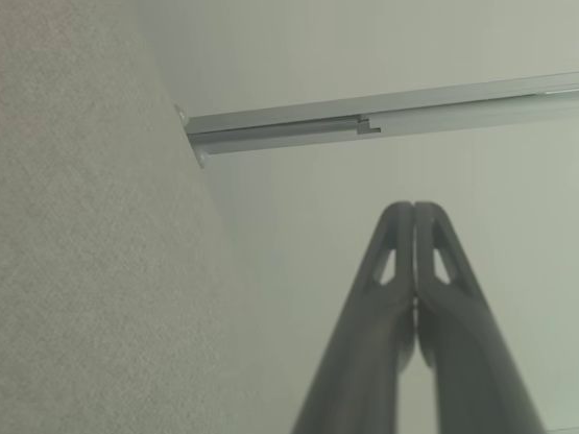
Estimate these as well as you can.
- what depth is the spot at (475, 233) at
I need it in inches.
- 31.8 inches.
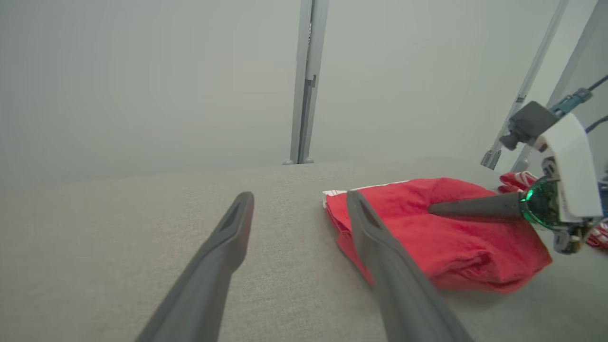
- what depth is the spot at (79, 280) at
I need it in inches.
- 7.4 inches.
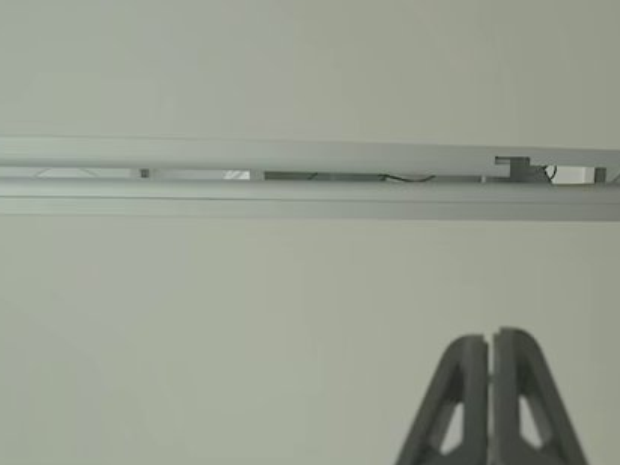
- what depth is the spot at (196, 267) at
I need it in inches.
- 27.1 inches.
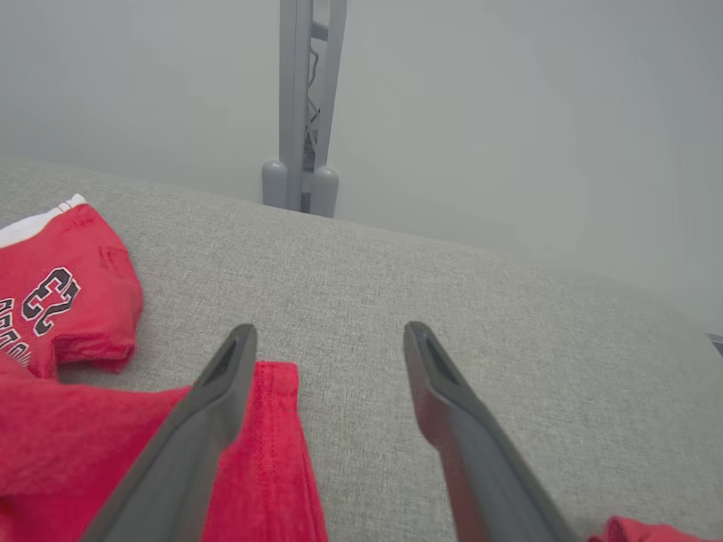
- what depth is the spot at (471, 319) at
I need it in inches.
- 9.3 inches.
